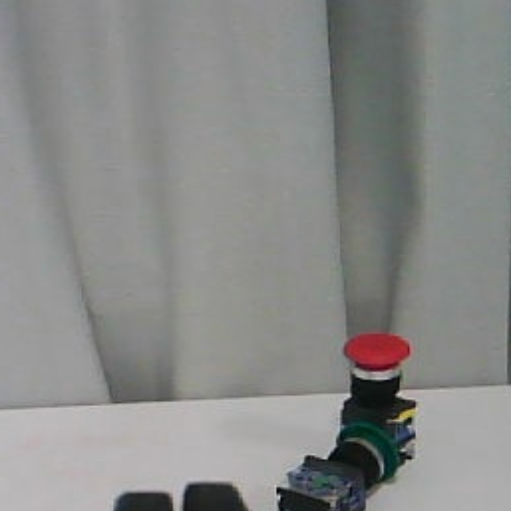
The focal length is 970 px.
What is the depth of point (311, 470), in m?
0.529
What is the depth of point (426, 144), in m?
0.600
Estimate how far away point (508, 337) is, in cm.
68.5
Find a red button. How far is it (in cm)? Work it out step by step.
Location: (374, 350)
Edges: (344, 351), (410, 351)
Span in the image = 410 - 344 = 66 px
Actual span ≈ 3.7 cm
Depth = focal length * actual span / span in the image = 970 * 3.7 / 66 = 54.4 cm
